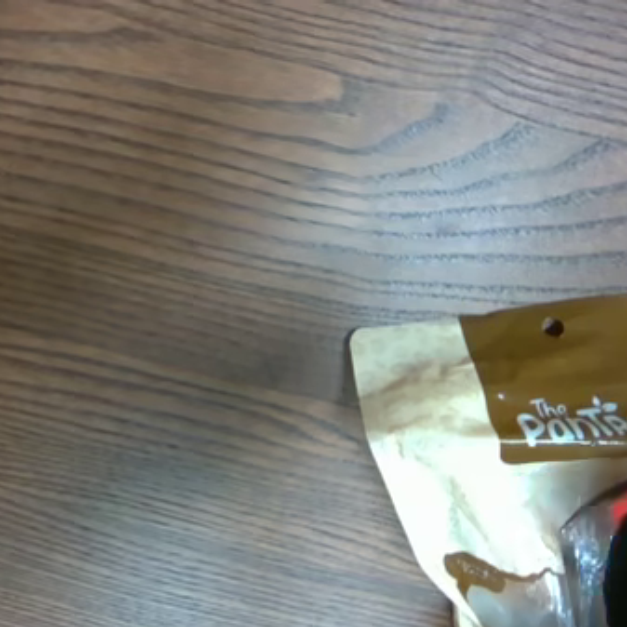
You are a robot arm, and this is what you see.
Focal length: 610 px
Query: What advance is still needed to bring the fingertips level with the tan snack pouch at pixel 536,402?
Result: ~12.3cm
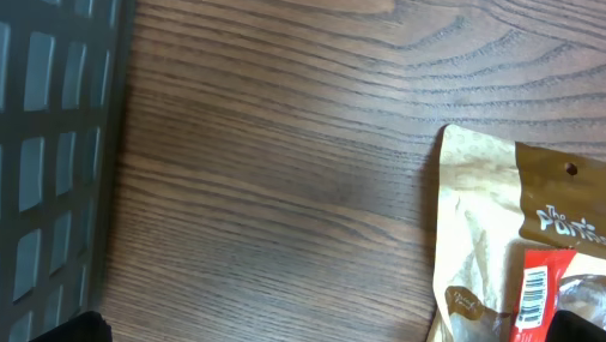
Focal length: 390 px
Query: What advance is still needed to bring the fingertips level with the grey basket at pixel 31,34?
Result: ~6.8cm
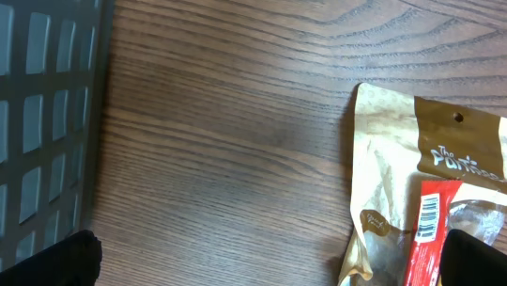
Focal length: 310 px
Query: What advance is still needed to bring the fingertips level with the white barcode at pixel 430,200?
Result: ~9.1cm
